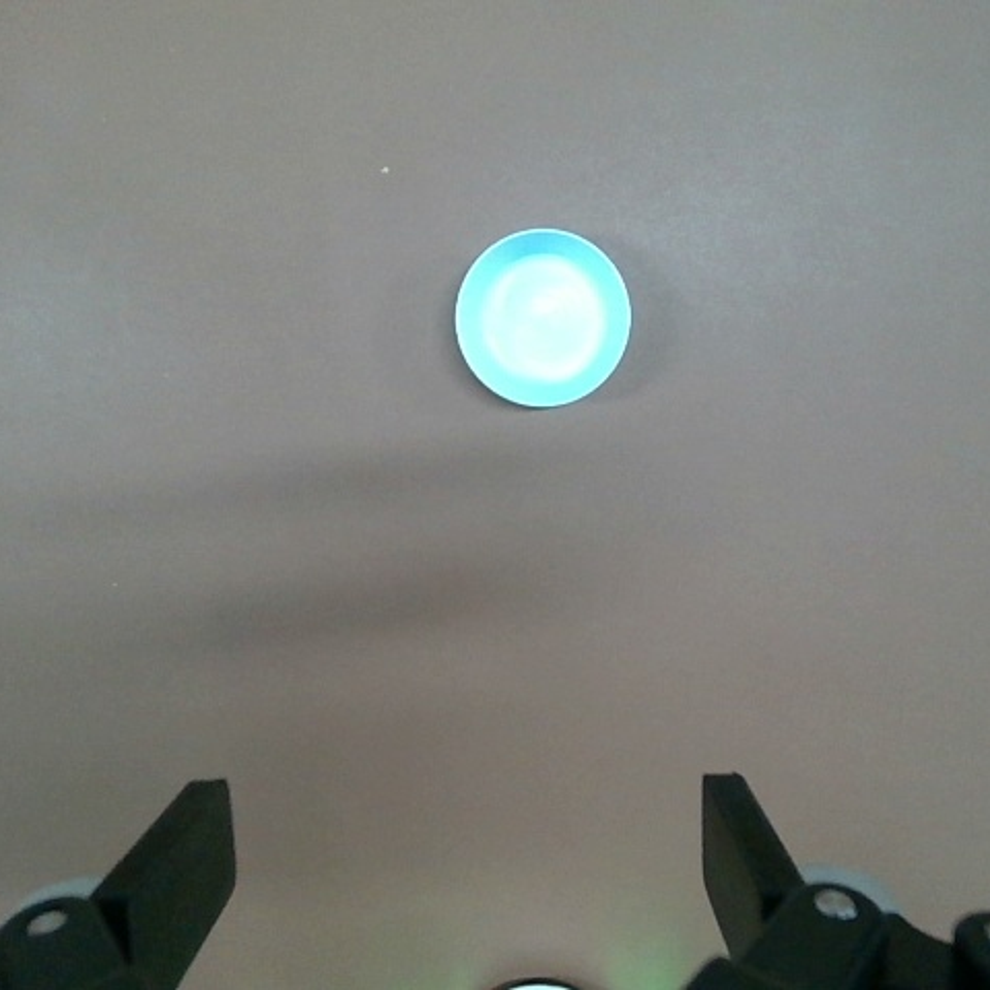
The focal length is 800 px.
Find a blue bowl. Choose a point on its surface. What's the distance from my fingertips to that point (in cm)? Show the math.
Where the fingertips would meet: pixel (468, 788), depth ≈ 16.4 cm
Blue bowl: pixel (545, 316), depth ≈ 58.6 cm
Ahead = object depth - fingertip depth = 58.6 - 16.4 = 42.2 cm
Right of the fingertips ≈ 2.9 cm
Down from the fingertips ≈ -19.3 cm
Straight-line distance = √(ahead² + right² + down²) = √(42.2² + 2.9² + (-19.3)²) = 46.5 cm
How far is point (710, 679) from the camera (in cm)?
63.9
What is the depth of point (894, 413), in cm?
59.1
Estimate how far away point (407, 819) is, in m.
0.675
